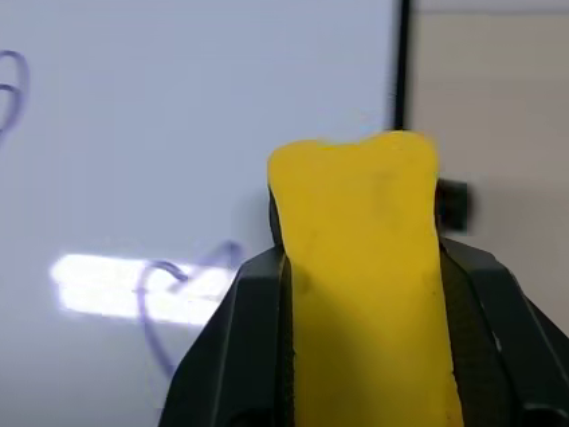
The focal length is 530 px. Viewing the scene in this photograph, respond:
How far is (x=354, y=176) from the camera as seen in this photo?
0.343 ft

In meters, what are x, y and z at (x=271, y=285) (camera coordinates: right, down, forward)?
(-0.002, 0.011, 0.082)

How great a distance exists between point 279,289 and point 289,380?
14mm

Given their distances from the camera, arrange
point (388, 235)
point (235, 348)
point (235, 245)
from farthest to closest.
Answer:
point (235, 245) → point (388, 235) → point (235, 348)

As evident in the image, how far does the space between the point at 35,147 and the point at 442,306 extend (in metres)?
0.12

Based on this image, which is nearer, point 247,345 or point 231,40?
point 247,345

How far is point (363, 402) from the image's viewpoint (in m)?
0.09

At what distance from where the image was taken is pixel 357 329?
9.0 cm

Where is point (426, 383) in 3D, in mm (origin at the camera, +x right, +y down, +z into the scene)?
(23, 28, 86)

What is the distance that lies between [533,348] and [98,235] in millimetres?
112

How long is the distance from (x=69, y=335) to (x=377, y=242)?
8.4 centimetres

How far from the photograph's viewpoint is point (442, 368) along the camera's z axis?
0.09 meters

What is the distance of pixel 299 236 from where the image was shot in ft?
0.33

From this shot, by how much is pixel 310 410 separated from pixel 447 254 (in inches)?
1.39

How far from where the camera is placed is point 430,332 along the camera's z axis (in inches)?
3.49

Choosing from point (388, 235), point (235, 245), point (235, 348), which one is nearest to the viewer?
point (235, 348)

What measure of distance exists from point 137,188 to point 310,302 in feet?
0.24

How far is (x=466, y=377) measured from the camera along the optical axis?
7.9 cm

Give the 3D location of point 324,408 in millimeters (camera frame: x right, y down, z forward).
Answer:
(7, 32, 86)

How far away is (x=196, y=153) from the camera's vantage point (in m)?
0.14

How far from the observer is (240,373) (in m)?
0.07

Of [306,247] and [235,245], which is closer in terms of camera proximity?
[306,247]

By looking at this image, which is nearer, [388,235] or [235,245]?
[388,235]
